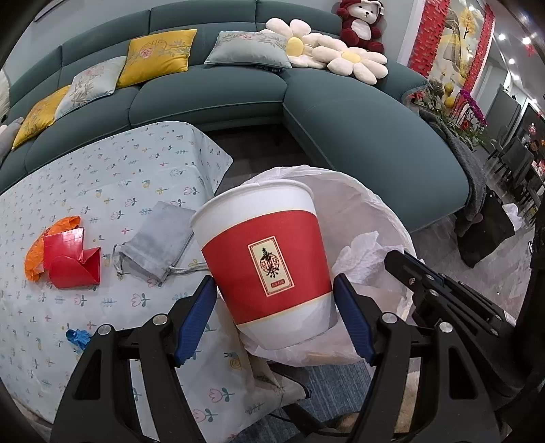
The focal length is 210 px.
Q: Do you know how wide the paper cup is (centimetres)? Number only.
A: 6.2
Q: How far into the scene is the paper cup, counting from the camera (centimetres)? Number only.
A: 10.1
